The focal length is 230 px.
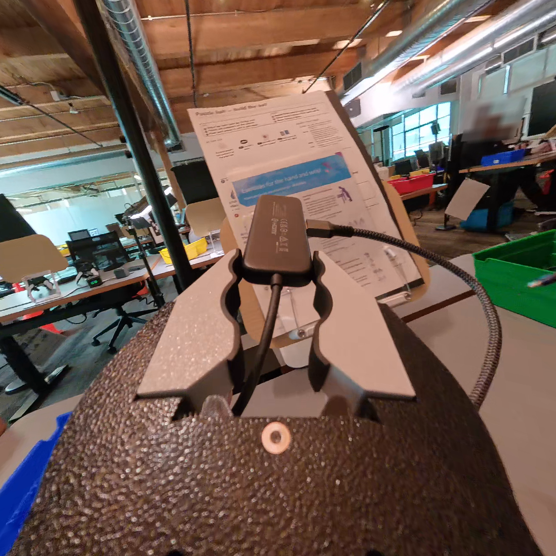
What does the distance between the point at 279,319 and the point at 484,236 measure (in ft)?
11.412

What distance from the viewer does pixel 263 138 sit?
433 millimetres

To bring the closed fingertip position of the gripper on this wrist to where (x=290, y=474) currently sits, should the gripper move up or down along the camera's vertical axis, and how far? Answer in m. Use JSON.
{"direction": "down", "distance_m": 0.052}

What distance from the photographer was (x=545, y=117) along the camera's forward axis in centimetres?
444.9

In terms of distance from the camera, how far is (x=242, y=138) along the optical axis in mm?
427

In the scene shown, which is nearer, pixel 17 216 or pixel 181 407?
pixel 181 407

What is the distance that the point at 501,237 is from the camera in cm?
266.0

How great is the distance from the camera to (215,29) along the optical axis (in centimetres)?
330.2

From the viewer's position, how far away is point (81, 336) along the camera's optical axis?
2641mm

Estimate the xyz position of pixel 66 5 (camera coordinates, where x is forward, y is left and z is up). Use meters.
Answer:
(2.044, 1.856, 2.392)

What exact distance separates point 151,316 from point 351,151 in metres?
2.897

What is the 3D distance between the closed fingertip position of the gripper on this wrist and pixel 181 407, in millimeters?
107

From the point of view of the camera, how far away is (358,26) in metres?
3.780

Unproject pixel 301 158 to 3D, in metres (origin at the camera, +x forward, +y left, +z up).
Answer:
(0.428, -0.042, 0.219)

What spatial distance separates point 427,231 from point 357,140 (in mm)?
3634

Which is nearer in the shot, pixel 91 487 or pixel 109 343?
pixel 91 487

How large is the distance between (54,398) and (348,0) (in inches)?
236.52

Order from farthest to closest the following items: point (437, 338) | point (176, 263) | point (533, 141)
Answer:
1. point (533, 141)
2. point (176, 263)
3. point (437, 338)

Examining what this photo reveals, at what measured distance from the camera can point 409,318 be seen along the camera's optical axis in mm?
498

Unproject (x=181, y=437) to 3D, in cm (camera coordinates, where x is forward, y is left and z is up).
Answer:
(5.0, 2.1, -3.4)

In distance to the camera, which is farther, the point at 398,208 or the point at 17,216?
the point at 17,216

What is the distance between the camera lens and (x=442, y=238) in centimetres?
302.6

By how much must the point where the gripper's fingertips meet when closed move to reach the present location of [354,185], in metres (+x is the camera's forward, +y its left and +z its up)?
(0.276, -0.140, 0.156)

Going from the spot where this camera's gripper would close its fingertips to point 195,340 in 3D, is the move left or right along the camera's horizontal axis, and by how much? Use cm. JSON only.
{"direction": "left", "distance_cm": 2.7}

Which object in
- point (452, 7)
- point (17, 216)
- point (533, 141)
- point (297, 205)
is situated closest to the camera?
point (297, 205)

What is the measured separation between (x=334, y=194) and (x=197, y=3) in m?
4.425

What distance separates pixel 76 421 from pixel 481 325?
57.1cm
